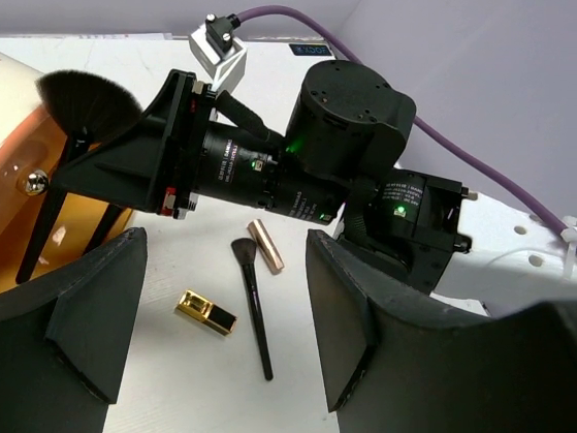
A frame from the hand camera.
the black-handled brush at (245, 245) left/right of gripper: Right
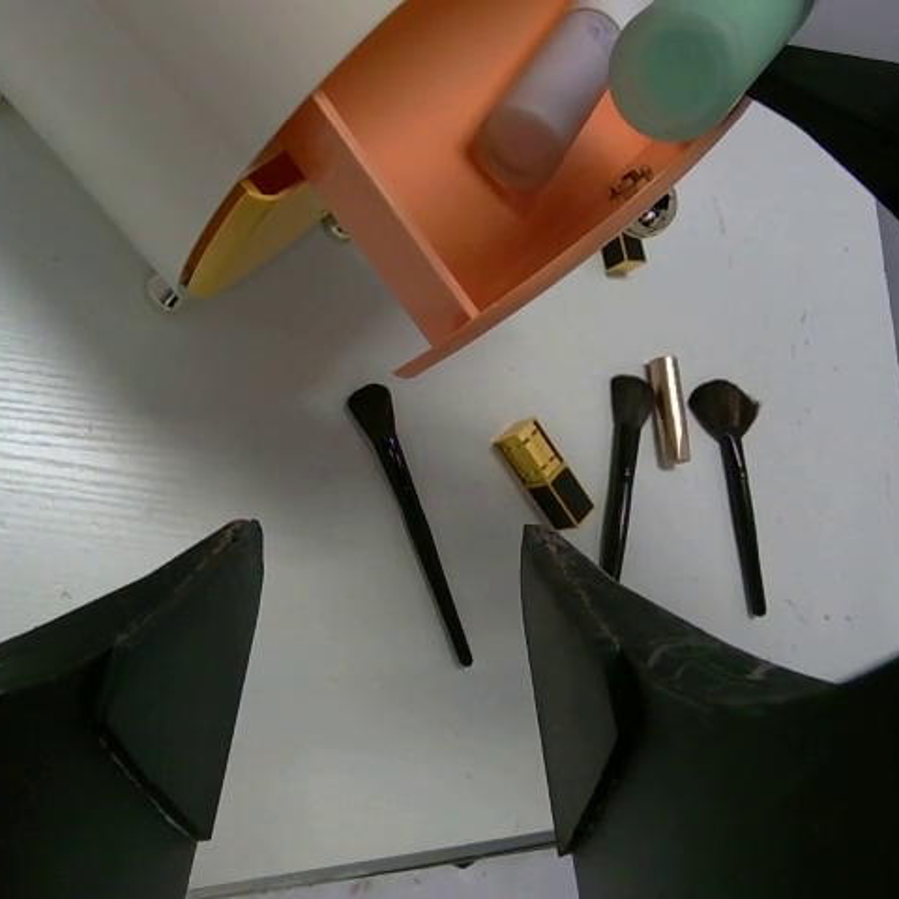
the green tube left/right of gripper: Right
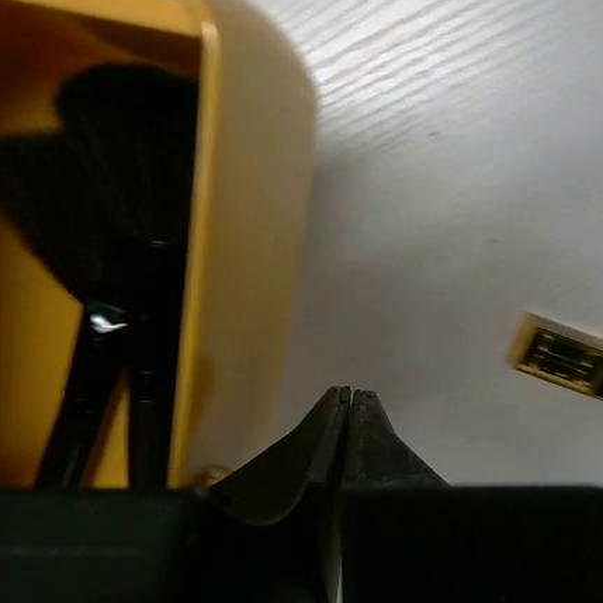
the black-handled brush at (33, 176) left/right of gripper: Left
